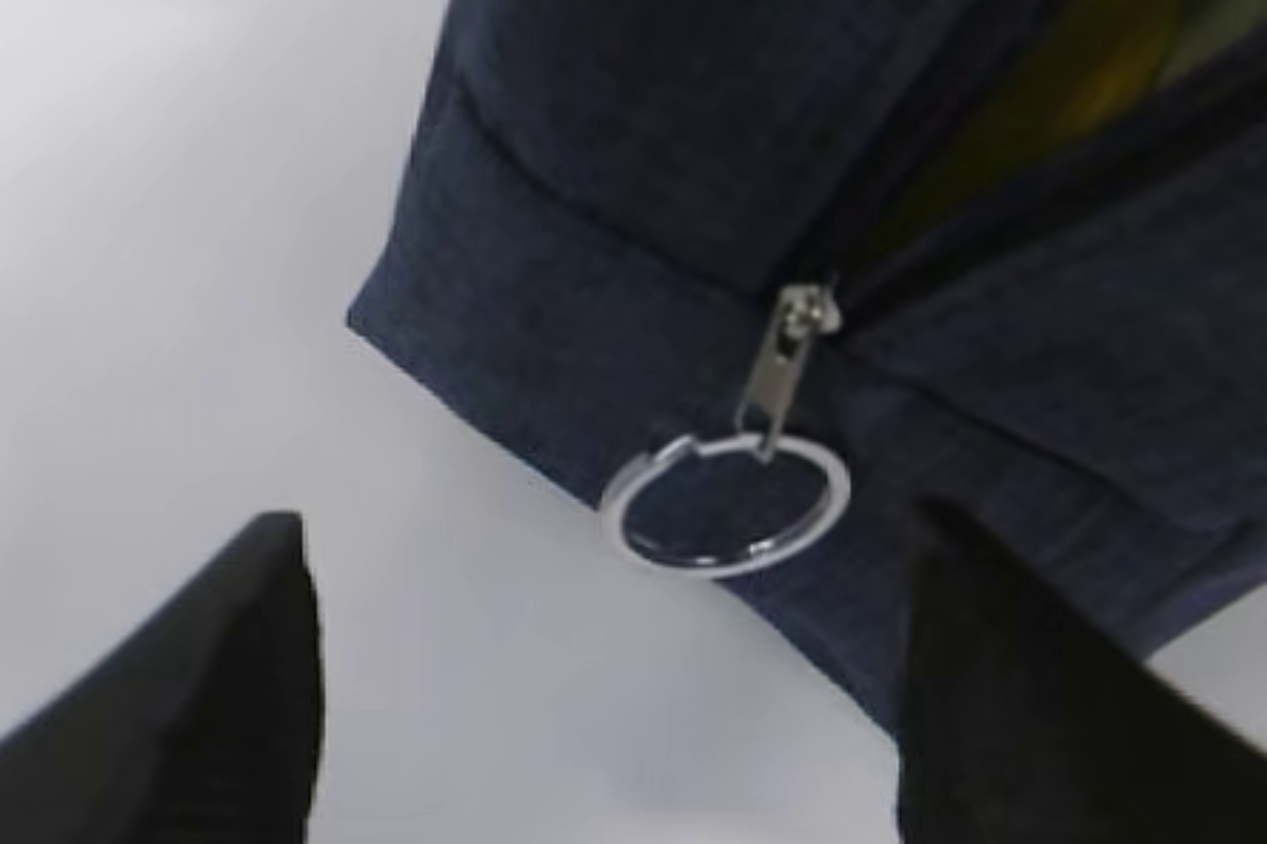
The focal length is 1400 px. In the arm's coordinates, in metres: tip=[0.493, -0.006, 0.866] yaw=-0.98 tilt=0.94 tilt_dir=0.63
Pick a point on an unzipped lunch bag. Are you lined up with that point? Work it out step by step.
Unzipped lunch bag: at (891, 106)
Spot straight below the gripper: (621, 827)
Gap right in the picture ≈ 0.027 m
Gap up in the picture ≈ 0.041 m
Picture right, in the arm's axes = (cos(yaw), sin(yaw)) = (cos(-0.98), sin(-0.98)) = (0.557, -0.830)
Picture up, in the arm's axes = (-sin(yaw), cos(yaw)) = (0.830, 0.557)
Move = gap right × picture right + gap up × picture up = 0.027 × (0.557, -0.830) + 0.041 × (0.830, 0.557) = (0.049, 0.000) m
Target = tip + move = (0.493, -0.006) + (0.049, 0.000) = (0.542, -0.006) m
Length of the move = √(0.049² + 0.000²) = 0.049 m
Lined up (within 0.02 m)? 0.049 ≥ 0.02, so no
